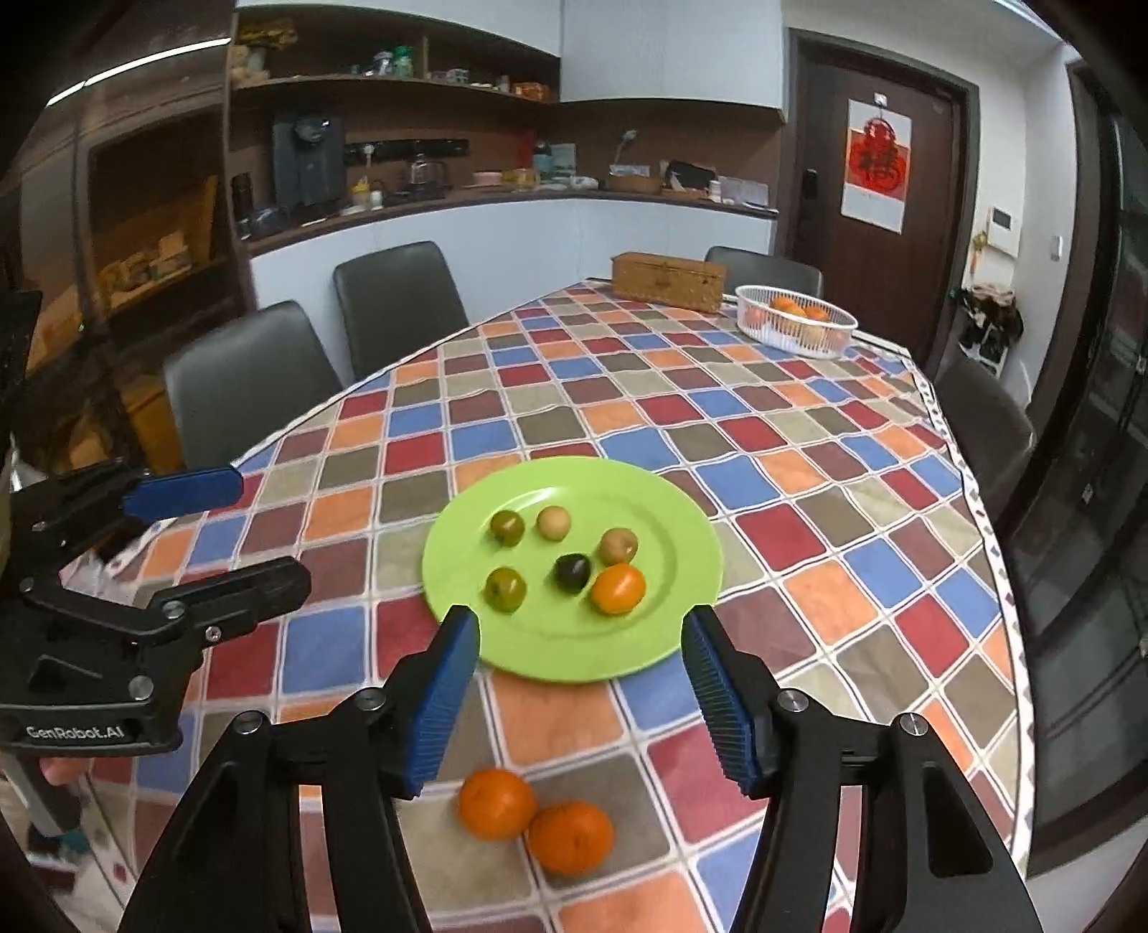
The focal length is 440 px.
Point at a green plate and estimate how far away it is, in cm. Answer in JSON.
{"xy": [556, 636], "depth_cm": 27.6}
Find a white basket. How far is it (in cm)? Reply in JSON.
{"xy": [787, 331], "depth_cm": 72.4}
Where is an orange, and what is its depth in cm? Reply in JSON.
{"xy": [496, 802], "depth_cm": 17.0}
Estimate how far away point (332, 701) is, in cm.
23.2
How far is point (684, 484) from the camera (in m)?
0.412
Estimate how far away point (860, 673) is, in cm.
24.9
